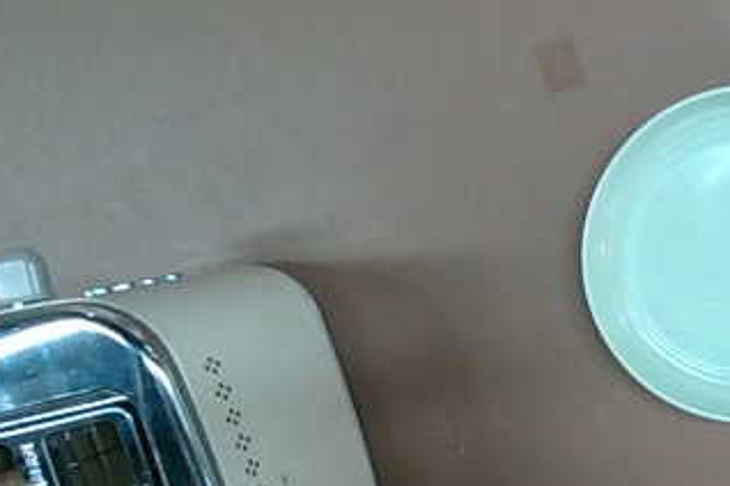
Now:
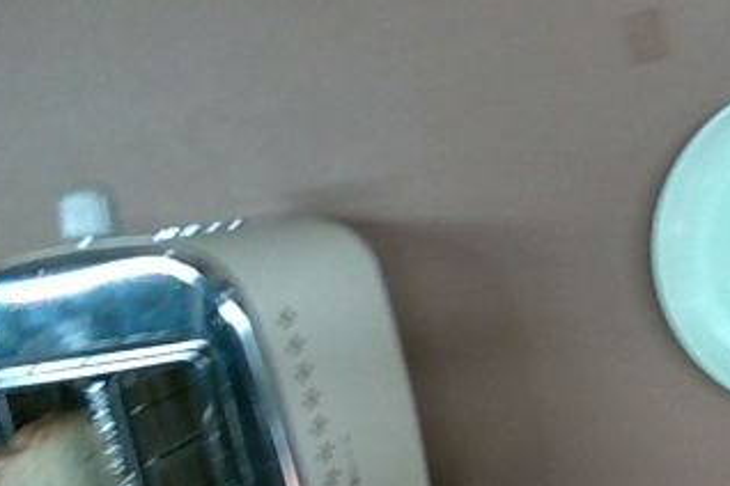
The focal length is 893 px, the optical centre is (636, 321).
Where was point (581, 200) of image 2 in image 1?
[511, 228]
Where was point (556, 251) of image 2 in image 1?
[491, 279]
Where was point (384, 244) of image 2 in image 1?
[321, 285]
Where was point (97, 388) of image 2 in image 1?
[28, 448]
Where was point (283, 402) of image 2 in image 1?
[210, 448]
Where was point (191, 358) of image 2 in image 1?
[117, 412]
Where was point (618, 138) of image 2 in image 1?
[541, 166]
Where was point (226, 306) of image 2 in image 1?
[146, 359]
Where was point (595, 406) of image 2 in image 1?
[542, 429]
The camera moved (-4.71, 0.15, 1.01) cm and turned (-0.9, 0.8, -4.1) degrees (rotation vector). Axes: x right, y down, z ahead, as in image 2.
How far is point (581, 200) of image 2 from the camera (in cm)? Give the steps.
Same point in image 1: (511, 228)
Lens distortion: small
With the camera's turn undone = (511, 228) rotated by (0.9, -0.8, 4.1) degrees = (506, 204)
Shift in x = 506 - 581 = -75 px
Pixels from centre = 506 - 636 = -130 px
Depth = (focal length × move right - pixels from centre × move ahead) / shift = (893 × (-4.71) - (-130) × 1.01) / (-75) = (-4206.03 - (-131.3)) / (-75) = -4074.73 / (-75) = 54.3 cm
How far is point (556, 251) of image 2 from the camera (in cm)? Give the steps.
Same point in image 1: (491, 279)
Lens distortion: small
With the camera's turn undone = (491, 279) rotated by (0.9, -0.8, 4.1) degrees = (482, 254)
Shift in x = 482 - 556 = -74 px
Pixels from centre = 482 - 636 = -154 px
Depth = (focal length × move right - pixels from centre × move ahead) / shift = (893 × (-4.71) - (-154) × 1.01) / (-74) = (-4206.03 - (-155.54)) / (-74) = -4050.49 / (-74) = 54.7 cm
